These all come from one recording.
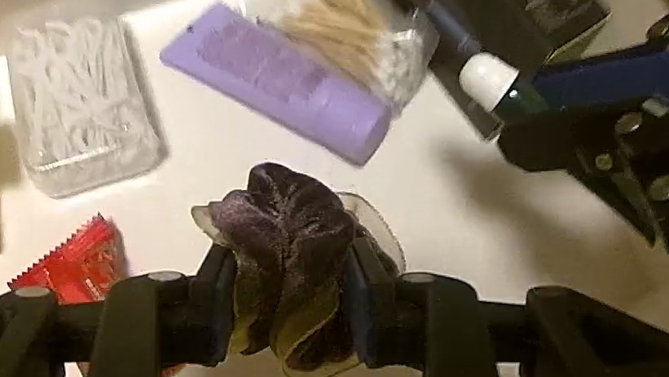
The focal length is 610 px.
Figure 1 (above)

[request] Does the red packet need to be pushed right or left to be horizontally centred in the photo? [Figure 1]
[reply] right
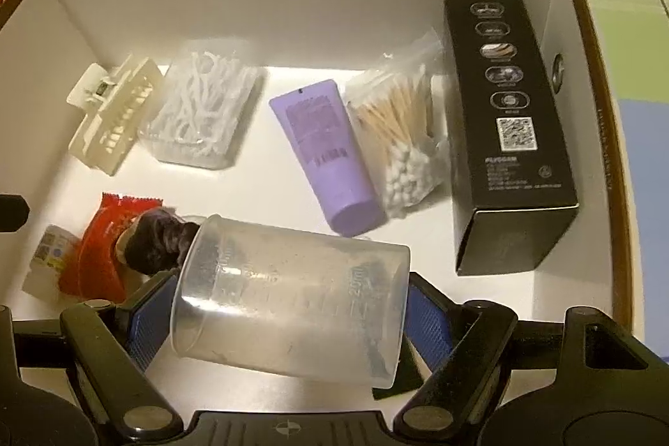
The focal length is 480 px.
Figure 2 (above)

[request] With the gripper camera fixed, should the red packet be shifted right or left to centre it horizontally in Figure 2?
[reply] right
